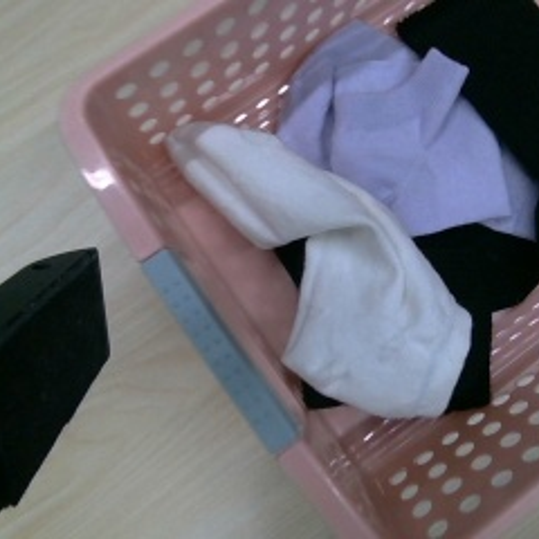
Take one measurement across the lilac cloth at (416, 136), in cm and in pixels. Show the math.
Physical size ≈ 13.9 cm
Edge pixels: (309, 59), (534, 220)
Size in pixels = sqrt((534 - 309)^2 + (220 - 59)^2) = 277 px
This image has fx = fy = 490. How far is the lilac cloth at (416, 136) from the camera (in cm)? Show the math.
Depth = focal length * physical size / size in pixels = 490 * 13.9 / 277 = 24.6 cm
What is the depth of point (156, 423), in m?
0.242
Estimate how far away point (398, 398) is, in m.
0.197
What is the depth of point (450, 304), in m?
0.203
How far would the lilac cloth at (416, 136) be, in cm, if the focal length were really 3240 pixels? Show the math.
Depth = focal length * physical size / size in pixels = 3240 * 13.9 / 277 = 162.6 cm
